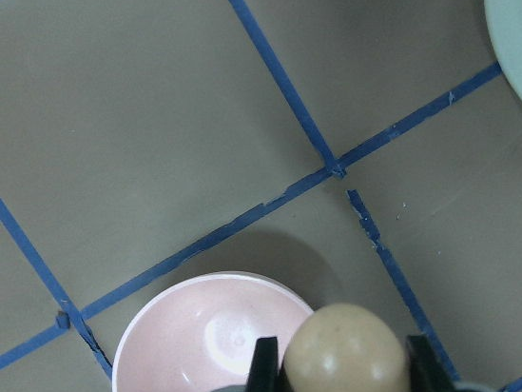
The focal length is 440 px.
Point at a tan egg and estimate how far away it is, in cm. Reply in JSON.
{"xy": [345, 362], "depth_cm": 14.6}
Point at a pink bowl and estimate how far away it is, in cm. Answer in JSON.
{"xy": [186, 346], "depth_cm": 35.3}
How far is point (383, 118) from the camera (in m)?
0.347
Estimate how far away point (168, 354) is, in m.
0.349
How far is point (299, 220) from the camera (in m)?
0.355
